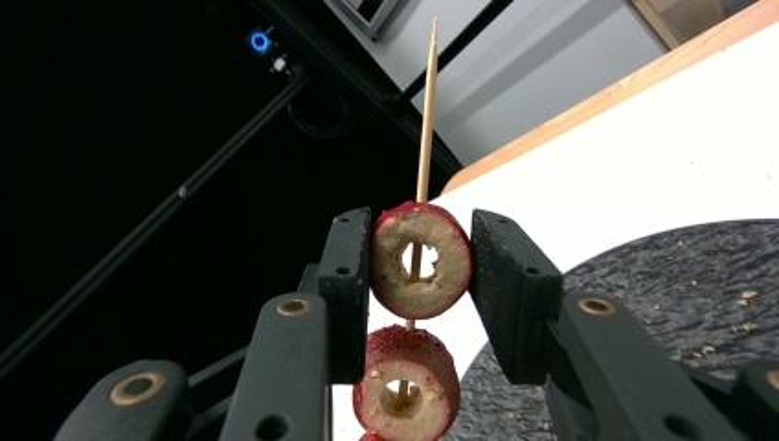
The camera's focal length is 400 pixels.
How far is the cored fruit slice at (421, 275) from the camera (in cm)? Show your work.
True size: about 3.0 cm
Opposite edges: (421, 203), (421, 318)
Size in the image = 318 - 203 = 115 px
Distance = focal length * true size / size in the image = 400 * 3.0 / 115 = 10.4 cm
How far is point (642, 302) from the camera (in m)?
0.18
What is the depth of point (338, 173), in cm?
145.6
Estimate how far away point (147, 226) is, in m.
1.09
